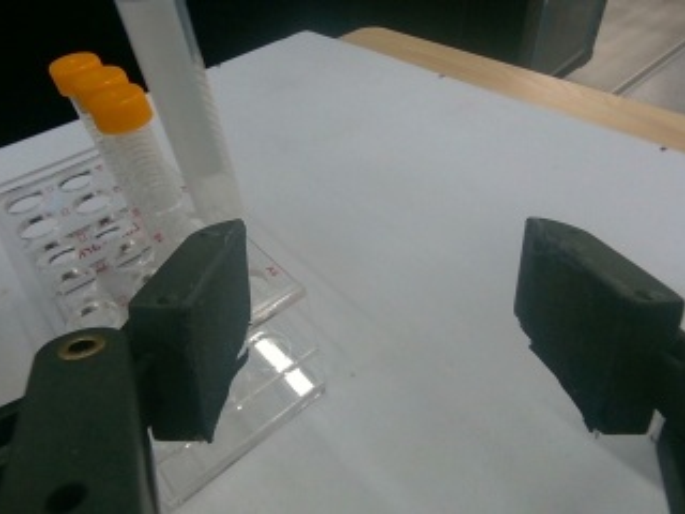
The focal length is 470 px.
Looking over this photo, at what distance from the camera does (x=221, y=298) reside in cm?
8.5

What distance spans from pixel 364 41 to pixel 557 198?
14.04 inches

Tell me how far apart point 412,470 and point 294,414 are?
0.183 feet

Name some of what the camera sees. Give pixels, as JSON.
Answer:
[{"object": "clear plastic rack", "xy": [99, 279]}]

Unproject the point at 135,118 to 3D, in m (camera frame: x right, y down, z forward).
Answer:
(-0.077, -0.052, 0.175)

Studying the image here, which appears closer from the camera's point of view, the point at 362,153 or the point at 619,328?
the point at 619,328

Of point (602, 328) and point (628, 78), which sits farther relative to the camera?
point (628, 78)

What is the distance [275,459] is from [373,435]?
0.04 m

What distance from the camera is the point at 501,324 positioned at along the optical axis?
9.20 inches

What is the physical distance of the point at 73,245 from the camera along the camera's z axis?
0.20 meters

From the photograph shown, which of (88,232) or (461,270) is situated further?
(461,270)

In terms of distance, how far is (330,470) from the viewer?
0.19m

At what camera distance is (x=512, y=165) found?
32.8 centimetres

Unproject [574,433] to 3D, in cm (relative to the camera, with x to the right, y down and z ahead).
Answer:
(9.7, 7.4, 19.2)

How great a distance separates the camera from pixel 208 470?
0.19 meters

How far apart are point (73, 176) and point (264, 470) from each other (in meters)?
0.17

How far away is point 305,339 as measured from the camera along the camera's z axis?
23.7 cm

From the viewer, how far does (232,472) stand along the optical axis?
0.19 m
